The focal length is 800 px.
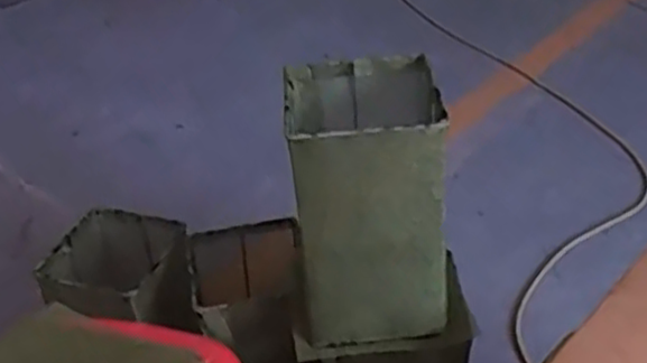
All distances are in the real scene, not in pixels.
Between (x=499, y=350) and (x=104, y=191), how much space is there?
855mm

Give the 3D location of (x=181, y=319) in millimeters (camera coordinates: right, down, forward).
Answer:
(-160, 155, 889)

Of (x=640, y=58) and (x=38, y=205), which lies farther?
(x=640, y=58)

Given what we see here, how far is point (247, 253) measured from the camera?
100.6cm

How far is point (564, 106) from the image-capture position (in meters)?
1.697

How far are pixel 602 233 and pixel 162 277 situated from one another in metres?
0.754

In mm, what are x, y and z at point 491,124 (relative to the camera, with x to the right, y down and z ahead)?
(344, -116, 1642)

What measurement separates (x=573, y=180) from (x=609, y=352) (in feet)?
2.758

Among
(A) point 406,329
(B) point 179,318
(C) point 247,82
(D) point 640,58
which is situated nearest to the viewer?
(A) point 406,329

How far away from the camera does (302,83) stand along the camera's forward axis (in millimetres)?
795

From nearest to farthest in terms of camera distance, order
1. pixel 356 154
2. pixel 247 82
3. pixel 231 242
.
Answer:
pixel 356 154, pixel 231 242, pixel 247 82

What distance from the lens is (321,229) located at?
752 millimetres

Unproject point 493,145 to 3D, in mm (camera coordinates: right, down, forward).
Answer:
(336, -72, 1586)

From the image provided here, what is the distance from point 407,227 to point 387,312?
10.1 centimetres

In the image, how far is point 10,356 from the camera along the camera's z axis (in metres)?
0.703

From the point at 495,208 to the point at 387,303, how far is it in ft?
2.188

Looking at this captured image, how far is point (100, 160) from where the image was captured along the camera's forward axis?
164.8cm

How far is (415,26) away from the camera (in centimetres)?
214.9

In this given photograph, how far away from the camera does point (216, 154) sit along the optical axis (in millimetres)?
1672

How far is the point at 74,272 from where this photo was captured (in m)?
1.025

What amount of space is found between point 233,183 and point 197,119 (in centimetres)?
18.8

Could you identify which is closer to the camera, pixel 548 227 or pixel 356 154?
pixel 356 154

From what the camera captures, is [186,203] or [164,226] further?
[186,203]
